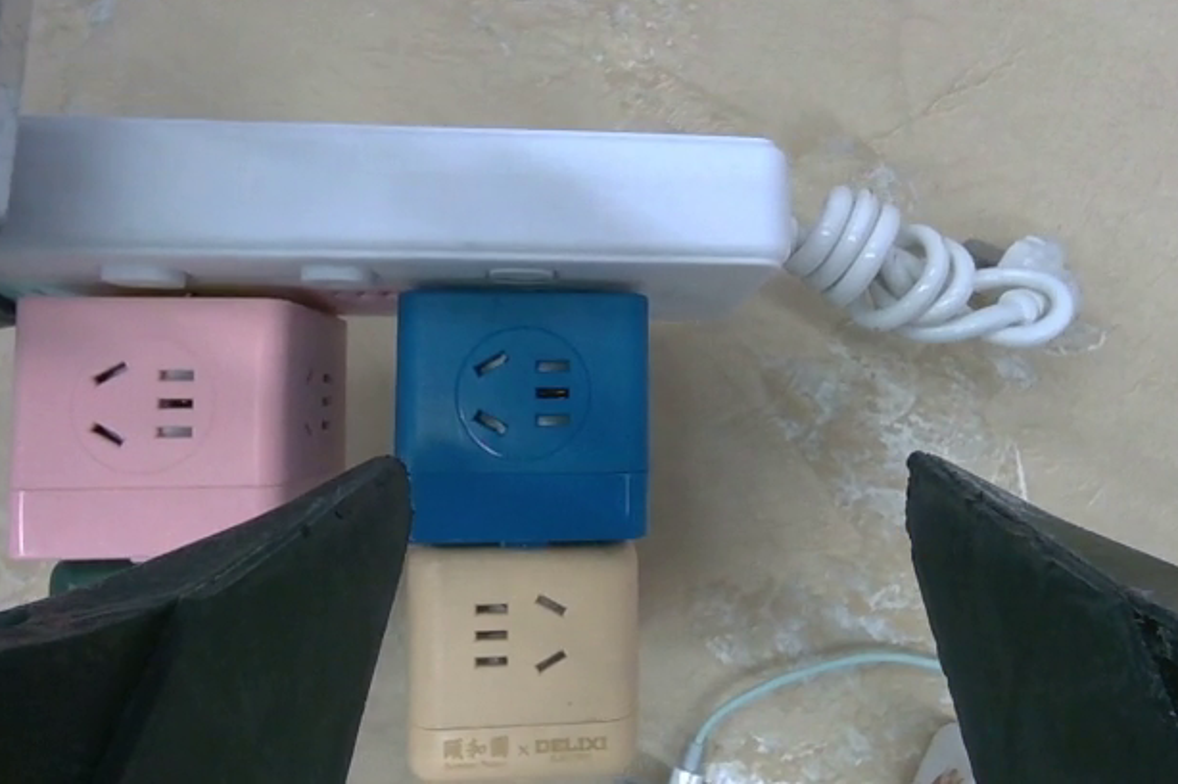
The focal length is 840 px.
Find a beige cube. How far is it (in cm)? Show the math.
Position in the image: (518, 660)
Endpoints: (410, 661), (636, 659)
Span in pixels = √((636 − 410)² + (661 − 659)²) = 226 px
Real span ≈ 5.4 cm
Distance = focal length × real span ÷ span in pixels = 840 × 5.4 ÷ 226 = 20.1 cm
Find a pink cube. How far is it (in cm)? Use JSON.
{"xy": [171, 420], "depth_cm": 18.4}
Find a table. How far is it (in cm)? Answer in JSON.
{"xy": [1083, 58], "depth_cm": 29.2}
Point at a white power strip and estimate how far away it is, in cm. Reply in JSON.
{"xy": [394, 200], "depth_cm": 17.1}
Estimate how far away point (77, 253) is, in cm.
16.9
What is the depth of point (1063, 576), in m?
0.090
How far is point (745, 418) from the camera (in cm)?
29.4
